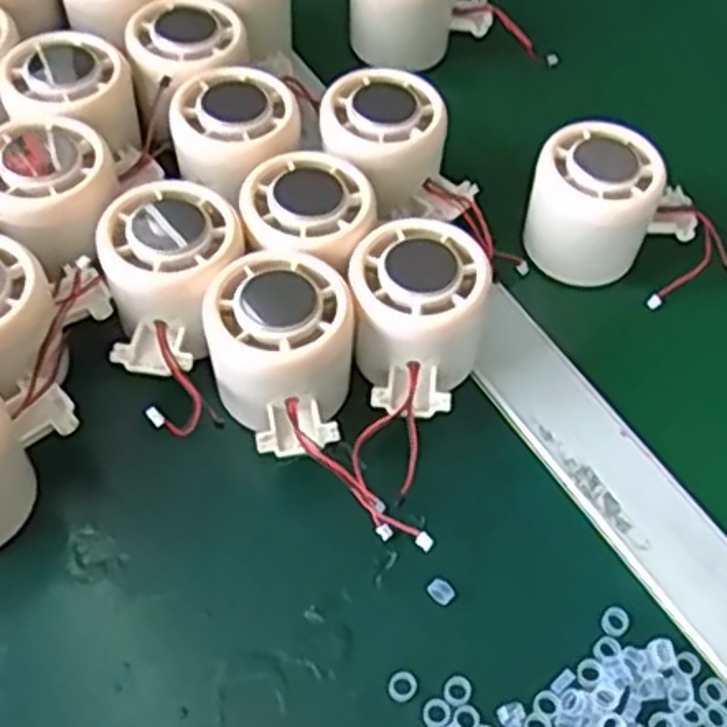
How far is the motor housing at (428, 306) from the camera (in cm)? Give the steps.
Edges: (419, 218), (419, 418)
True span ≈ 8.1 cm
Apparent span = 418 − 218 = 200 px
Focal length ≈ 940 px
Distance = focal length × true span ÷ apparent span = 940 × 8.1 ÷ 200 = 38.1 cm
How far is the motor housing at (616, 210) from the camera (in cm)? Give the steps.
Edges: (524, 221), (697, 221)
True span ≈ 7.9 cm
Apparent span = 697 − 524 = 173 px
Distance = focal length × true span ÷ apparent span = 940 × 7.9 ÷ 173 = 42.9 cm
